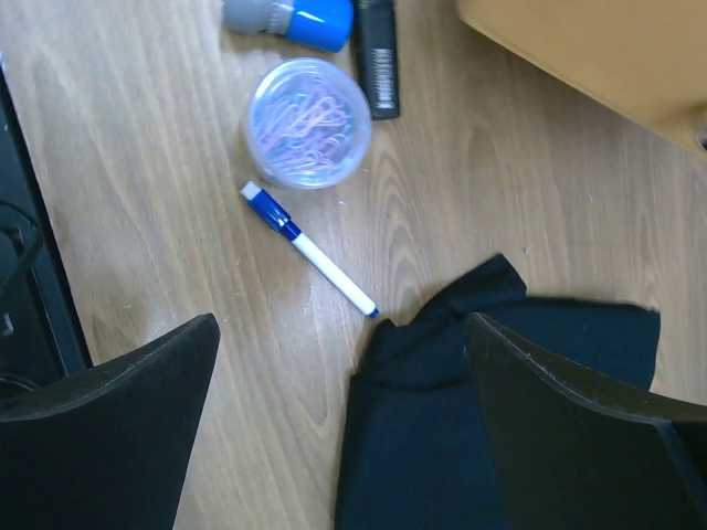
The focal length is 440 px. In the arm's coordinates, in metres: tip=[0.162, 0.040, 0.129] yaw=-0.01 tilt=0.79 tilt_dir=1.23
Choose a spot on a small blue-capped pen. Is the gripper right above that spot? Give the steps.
Small blue-capped pen: pixel (308, 251)
Where the gripper would land: (285, 276)
Offset right in the picture ≈ 0.013 m
Offset up in the picture ≈ 0.016 m
Picture right, in the arm's axes = (cos(yaw), sin(yaw)) = (cos(-0.01), sin(-0.01)) = (1.000, -0.010)
Picture up, in the arm's axes = (-sin(yaw), cos(yaw)) = (0.010, 1.000)
Move = offset right × picture right + offset up × picture up = 0.013 × (1.000, -0.010) + 0.016 × (0.010, 1.000) = (0.013, 0.016) m
New position = tip + move = (0.162, 0.040) + (0.013, 0.016) = (0.175, 0.056) m
Length of the move = √(0.013² + 0.016²) = 0.021 m
Lined up (within 0.02 m)? 0.021 ≥ 0.02, so no
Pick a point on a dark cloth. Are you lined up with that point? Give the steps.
Dark cloth: pixel (431, 442)
Where the gripper would land: (285, 276)
Offset right in the picture ≈ 0.090 m
Offset up in the picture ≈ -0.114 m
Picture right, in the arm's axes = (cos(yaw), sin(yaw)) = (cos(-0.01), sin(-0.01)) = (1.000, -0.010)
Picture up, in the arm's axes = (-sin(yaw), cos(yaw)) = (0.010, 1.000)
Move = offset right × picture right + offset up × picture up = 0.090 × (1.000, -0.010) + (-0.114) × (0.010, 1.000) = (0.089, -0.115) m
New position = tip + move = (0.162, 0.040) + (0.089, -0.115) = (0.251, -0.075) m
Length of the move = √(0.089² + (-0.115)²) = 0.145 m
Lined up (within 0.02 m)? 0.145 ≥ 0.02, so no
